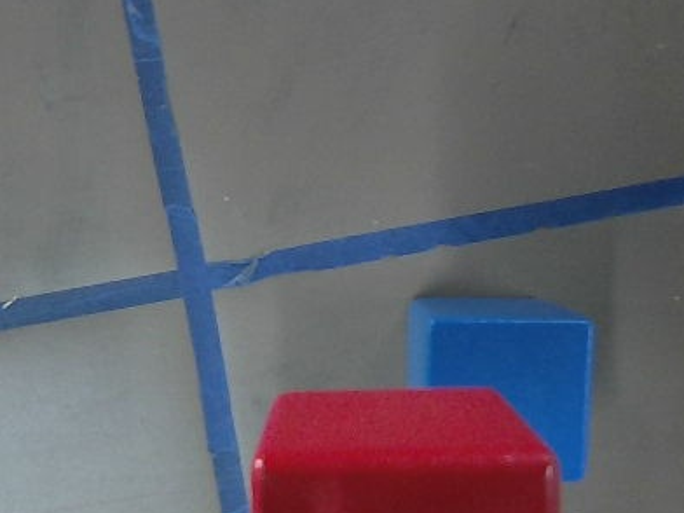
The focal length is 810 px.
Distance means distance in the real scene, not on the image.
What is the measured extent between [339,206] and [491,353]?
0.077 m

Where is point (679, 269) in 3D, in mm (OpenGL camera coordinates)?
(119, -5, -286)

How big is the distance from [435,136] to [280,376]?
9.9 cm

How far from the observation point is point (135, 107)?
0.277 meters

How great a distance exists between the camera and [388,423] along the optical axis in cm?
15.3

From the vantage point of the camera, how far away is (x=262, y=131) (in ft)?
0.915

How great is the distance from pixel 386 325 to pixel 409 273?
20 mm

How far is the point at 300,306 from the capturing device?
0.284 metres

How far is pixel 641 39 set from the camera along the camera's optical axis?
0.280 metres

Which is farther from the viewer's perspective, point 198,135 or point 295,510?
point 198,135

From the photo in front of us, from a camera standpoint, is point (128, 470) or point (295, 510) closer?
point (295, 510)

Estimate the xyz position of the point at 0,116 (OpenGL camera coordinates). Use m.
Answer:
(-0.116, 0.048, -0.276)

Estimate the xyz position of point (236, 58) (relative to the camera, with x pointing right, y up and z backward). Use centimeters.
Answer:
(-3.6, 6.7, -27.7)

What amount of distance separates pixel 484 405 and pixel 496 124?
0.466 feet

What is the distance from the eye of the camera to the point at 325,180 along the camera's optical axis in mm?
281

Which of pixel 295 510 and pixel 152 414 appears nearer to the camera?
pixel 295 510

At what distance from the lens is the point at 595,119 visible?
0.925 ft

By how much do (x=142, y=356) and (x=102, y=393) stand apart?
1.9cm

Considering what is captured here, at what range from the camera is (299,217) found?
28.1 centimetres

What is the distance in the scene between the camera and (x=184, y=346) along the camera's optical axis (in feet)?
0.930

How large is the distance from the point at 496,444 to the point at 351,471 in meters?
0.025
